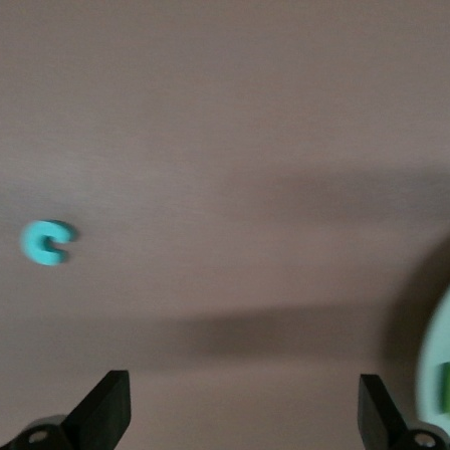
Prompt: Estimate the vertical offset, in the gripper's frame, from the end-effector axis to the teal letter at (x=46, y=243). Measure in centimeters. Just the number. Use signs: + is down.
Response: -5.8

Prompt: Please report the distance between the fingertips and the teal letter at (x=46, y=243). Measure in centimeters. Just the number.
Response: 14.4

